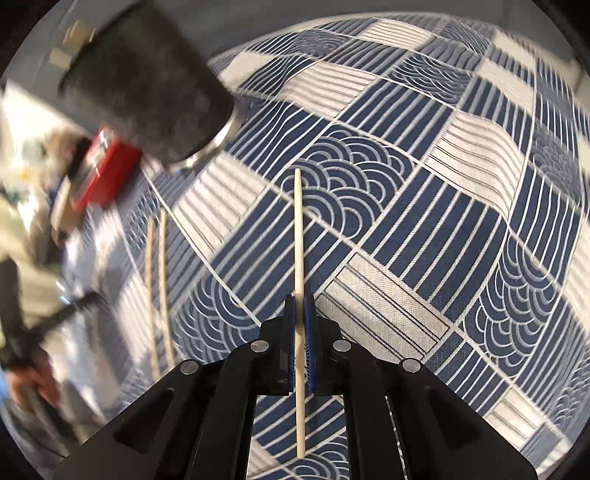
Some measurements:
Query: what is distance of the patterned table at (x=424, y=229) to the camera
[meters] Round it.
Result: 0.12
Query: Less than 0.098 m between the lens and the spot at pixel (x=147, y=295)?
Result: no
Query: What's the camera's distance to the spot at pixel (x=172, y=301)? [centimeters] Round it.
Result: 17
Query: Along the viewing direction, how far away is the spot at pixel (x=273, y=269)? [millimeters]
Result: 142
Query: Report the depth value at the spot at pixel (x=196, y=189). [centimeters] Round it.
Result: 19
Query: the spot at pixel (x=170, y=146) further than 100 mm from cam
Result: yes
